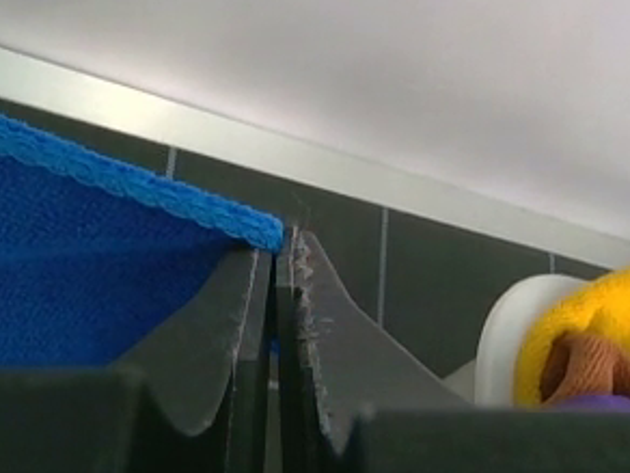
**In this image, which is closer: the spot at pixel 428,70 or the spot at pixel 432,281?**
The spot at pixel 428,70

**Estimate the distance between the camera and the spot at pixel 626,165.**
About 39.2 cm

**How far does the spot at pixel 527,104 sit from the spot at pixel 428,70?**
About 4.8 cm

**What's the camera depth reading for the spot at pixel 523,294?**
About 27.4 cm

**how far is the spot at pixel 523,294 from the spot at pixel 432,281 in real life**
About 11.9 cm

